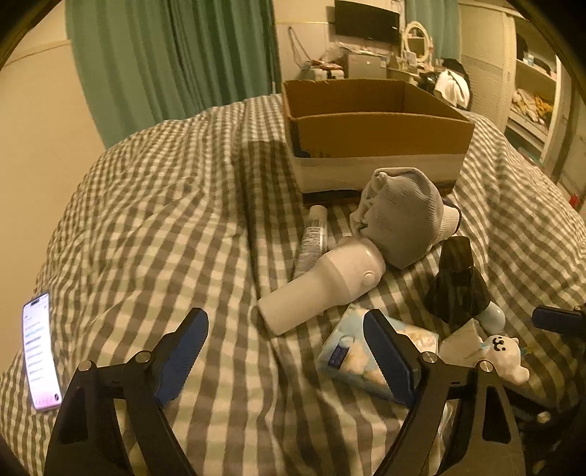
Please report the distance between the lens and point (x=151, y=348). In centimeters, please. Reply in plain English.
Point (x=151, y=348) lies at roughly 9.8 cm from the camera.
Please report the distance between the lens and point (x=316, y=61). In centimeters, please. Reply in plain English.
Point (x=316, y=61) lies at roughly 151.9 cm from the camera.
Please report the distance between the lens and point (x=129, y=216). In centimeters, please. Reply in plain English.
Point (x=129, y=216) lies at roughly 18.7 cm from the camera.
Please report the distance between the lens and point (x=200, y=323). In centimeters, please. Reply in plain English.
Point (x=200, y=323) lies at roughly 9.9 cm from the camera.
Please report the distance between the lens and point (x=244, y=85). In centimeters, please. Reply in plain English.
Point (x=244, y=85) lies at roughly 173.0 cm from the camera.
